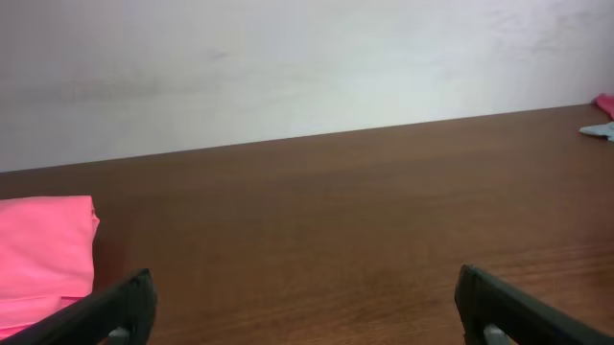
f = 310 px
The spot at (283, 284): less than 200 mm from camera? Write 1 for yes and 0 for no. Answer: 0
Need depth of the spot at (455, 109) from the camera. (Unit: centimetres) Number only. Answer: 66.9
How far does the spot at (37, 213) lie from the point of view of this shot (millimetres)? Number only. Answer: 327
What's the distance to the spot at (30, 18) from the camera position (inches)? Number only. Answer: 18.3
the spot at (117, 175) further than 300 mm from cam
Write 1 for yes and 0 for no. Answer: 1
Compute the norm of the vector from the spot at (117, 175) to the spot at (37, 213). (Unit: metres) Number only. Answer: 0.209
